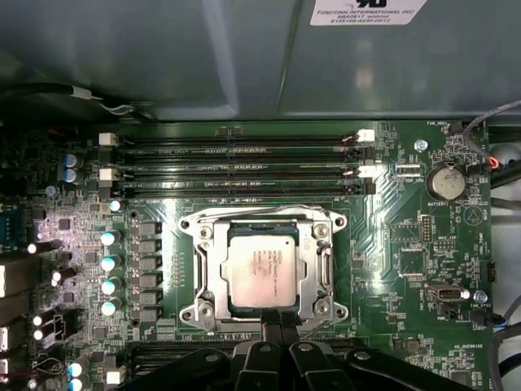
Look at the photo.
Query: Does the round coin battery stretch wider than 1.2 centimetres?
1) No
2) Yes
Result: 2
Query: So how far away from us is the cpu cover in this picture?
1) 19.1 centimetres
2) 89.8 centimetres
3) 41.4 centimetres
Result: 1
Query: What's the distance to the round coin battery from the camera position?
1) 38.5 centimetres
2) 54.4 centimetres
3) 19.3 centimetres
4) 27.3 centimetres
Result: 3
